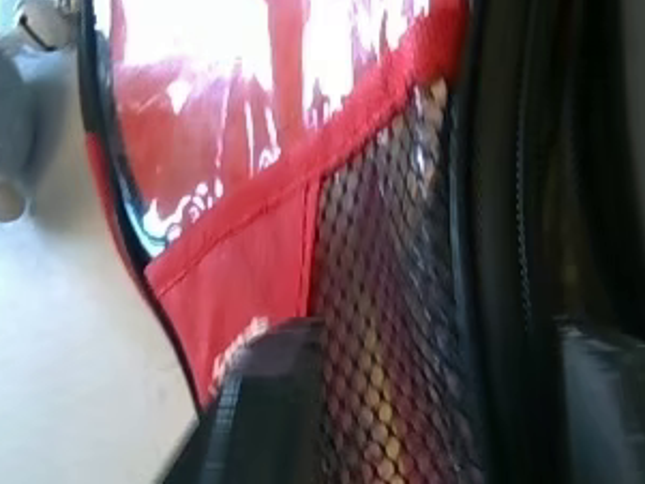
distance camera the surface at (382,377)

14.5 cm

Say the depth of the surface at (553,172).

14.1 cm

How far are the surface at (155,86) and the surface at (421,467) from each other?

14.7 cm

